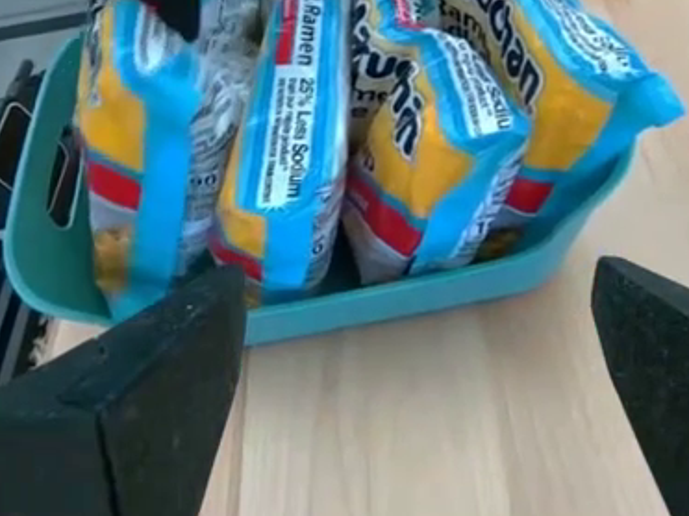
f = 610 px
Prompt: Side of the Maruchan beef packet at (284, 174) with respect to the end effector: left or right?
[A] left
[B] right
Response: [A] left

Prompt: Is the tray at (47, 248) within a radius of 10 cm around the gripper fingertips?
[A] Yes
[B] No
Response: [B] No

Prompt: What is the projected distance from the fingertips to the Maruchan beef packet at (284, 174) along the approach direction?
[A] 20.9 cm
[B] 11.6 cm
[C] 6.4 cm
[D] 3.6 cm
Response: [C] 6.4 cm

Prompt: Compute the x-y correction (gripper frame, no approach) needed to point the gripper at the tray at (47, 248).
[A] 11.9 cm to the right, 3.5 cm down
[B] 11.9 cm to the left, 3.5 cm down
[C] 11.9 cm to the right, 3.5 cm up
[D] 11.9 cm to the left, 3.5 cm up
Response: [B] 11.9 cm to the left, 3.5 cm down

